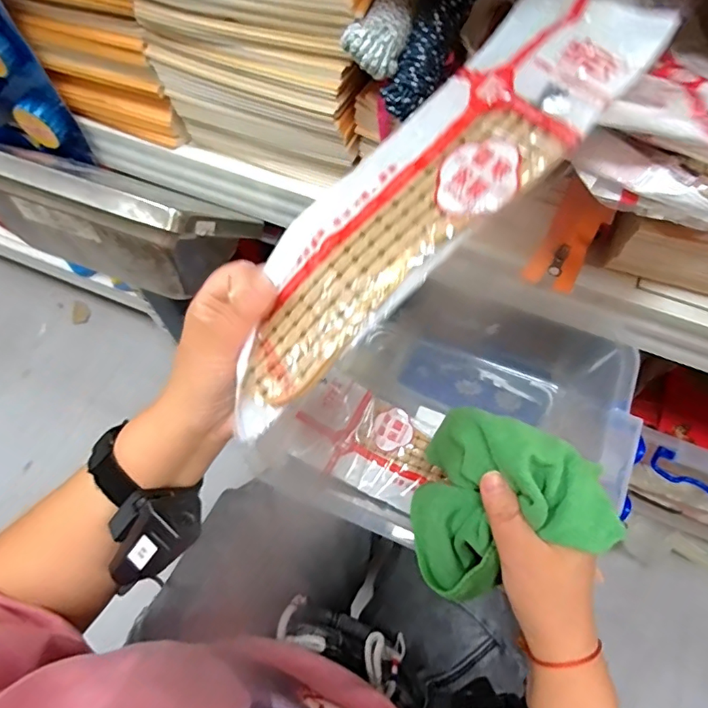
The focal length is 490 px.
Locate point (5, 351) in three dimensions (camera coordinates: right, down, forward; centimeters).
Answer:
(-81.2, -0.8, 119.2)

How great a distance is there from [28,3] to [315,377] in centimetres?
44.9

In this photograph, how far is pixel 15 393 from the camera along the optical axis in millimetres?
1126

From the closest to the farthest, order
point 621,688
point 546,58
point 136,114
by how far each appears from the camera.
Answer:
point 546,58 < point 136,114 < point 621,688

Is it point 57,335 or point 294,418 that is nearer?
point 294,418

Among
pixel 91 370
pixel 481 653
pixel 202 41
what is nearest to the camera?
pixel 202 41

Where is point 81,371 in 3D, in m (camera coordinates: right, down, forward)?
(-0.609, 0.037, 1.139)

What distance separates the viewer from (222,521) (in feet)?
1.80

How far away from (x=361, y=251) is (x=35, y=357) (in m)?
1.15

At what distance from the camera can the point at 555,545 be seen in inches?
11.95

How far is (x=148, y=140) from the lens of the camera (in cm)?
53.0

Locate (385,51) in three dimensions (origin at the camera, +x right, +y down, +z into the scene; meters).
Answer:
(0.022, -0.210, 0.331)

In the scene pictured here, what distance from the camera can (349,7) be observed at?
32.5cm

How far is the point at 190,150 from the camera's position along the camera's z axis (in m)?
0.52

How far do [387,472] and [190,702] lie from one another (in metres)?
0.32

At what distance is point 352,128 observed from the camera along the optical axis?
412mm

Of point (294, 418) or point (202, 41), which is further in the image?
point (294, 418)

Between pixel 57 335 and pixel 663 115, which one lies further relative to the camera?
pixel 57 335

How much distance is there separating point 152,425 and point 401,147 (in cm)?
24.0

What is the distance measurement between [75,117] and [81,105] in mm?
21

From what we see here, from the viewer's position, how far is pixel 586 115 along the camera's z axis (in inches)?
9.43

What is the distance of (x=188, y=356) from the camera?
323 mm

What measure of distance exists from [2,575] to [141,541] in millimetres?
100
